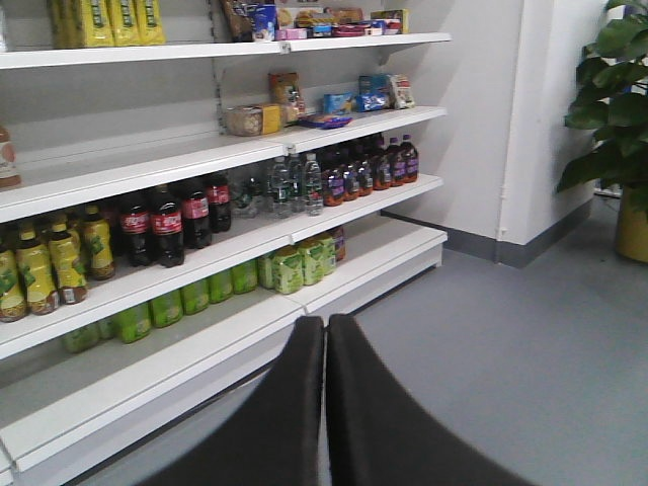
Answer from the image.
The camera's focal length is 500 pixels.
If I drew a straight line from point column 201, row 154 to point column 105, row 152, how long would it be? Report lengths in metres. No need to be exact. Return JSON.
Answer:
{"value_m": 0.3}
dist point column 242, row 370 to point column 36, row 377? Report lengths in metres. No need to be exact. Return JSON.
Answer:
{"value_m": 0.6}
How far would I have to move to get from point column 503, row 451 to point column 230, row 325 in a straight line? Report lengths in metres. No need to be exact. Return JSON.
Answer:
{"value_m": 0.9}
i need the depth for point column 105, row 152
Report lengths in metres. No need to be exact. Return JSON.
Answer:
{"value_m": 1.5}
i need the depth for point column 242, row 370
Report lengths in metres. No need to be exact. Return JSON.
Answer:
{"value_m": 1.5}
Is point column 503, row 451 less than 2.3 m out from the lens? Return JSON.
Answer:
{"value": true}
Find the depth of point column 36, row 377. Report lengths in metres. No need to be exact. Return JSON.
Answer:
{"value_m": 1.4}
